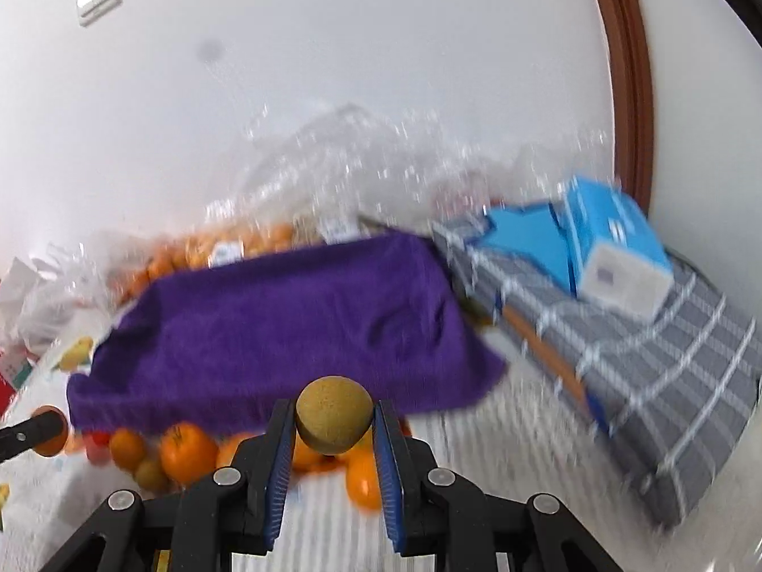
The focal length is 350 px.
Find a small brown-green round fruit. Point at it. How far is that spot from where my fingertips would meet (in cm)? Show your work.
Where the fingertips would meet: pixel (337, 418), depth ≈ 12.9 cm
Small brown-green round fruit: pixel (334, 405), depth ≈ 11.2 cm
Ahead = object depth − fingertip depth = 11.2 − 12.9 = -1.7 cm
Right of the fingertips ≈ -0.1 cm
Down from the fingertips ≈ -0.9 cm
Straight-line distance = √(ahead² + right² + down²) = √((-1.7)² + (-0.1)² + (-0.9)²) = 1.9 cm
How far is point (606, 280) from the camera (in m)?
0.22
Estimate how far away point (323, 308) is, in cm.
34.0
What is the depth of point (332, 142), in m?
0.44
